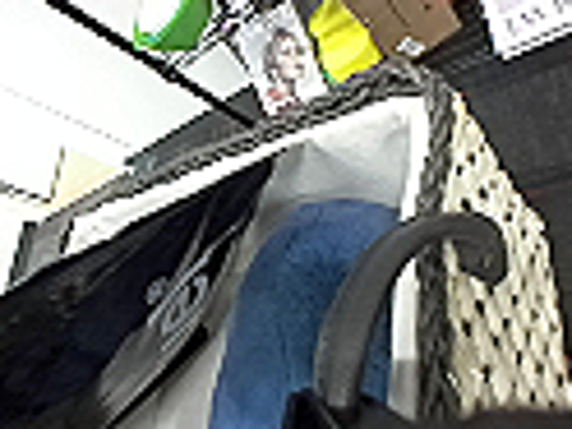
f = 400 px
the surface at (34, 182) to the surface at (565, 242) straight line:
3.055 m
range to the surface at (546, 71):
0.922 m
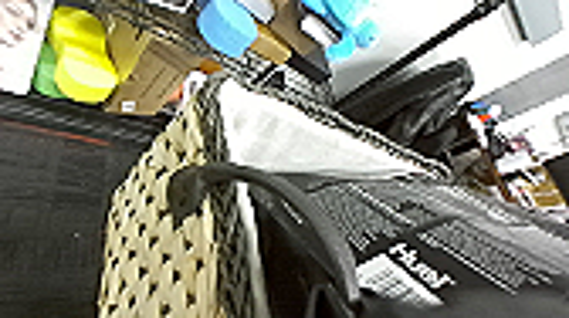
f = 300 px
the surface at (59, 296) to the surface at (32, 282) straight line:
0.047 m
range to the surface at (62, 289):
0.515 m
